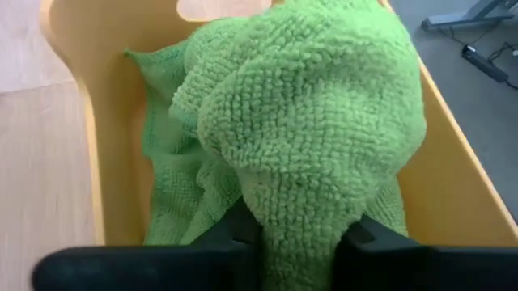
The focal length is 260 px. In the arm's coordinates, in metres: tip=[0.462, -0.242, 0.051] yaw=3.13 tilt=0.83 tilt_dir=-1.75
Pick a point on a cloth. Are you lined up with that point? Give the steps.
Cloth: pixel (285, 125)
Where the gripper would land, going straight down: (286, 190)
Error right in the picture ≈ -0.011 m
Error up in the picture ≈ 0.007 m
Picture right, in the arm's axes = (cos(yaw), sin(yaw)) = (cos(3.13), sin(3.13)) = (-1.000, 0.012)
Picture up, in the arm's axes = (-sin(yaw), cos(yaw)) = (-0.012, -1.000)
Move = error right × picture right + error up × picture up = -0.011 × (-1.000, 0.012) + 0.007 × (-0.012, -1.000) = (0.011, -0.007) m
Target = tip + move = (0.462, -0.242) + (0.011, -0.007) = (0.473, -0.249) m
Length of the move = √(0.011² + (-0.007)²) = 0.013 m
Lined up (within 0.02 m)? 0.013 < 0.02, so yes
